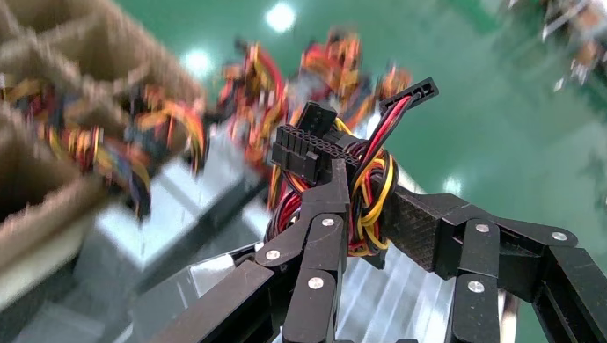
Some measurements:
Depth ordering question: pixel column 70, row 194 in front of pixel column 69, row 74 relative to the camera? yes
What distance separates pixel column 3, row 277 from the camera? 0.376 m
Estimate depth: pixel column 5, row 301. 0.373 m
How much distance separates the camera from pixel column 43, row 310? 0.443 m
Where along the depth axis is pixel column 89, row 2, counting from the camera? 0.535 m
